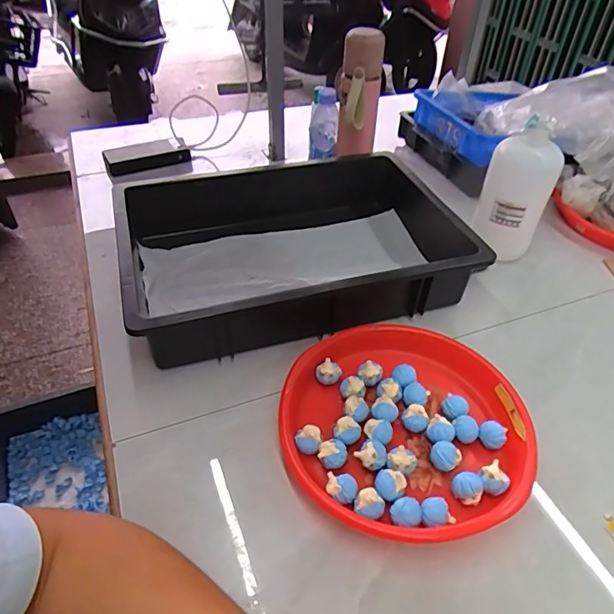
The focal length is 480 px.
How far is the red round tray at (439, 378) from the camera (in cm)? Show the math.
Edge pixels: (278, 433), (536, 433)
True size ≈ 27.4 cm
Size in the image = 536 - 278 = 258 px
Depth = focal length × true size / size in the image = 480 × 27.4 / 258 = 51.0 cm
